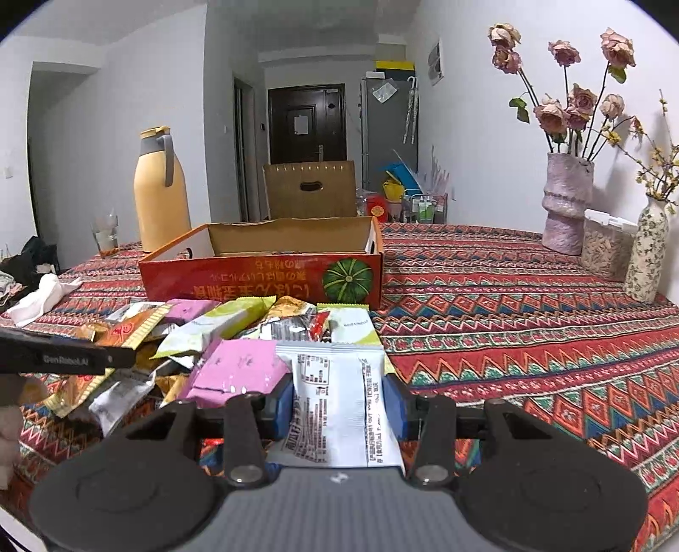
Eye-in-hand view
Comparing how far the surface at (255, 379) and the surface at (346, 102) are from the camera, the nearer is the surface at (255, 379).
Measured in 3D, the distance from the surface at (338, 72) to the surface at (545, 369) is 195.4 inches.
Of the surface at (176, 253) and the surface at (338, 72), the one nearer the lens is the surface at (176, 253).
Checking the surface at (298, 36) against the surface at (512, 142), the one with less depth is the surface at (512, 142).
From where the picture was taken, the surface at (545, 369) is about 10.0 inches away.
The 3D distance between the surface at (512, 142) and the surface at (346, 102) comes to 152.2 inches.
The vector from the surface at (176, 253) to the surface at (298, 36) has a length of 171.7 inches.
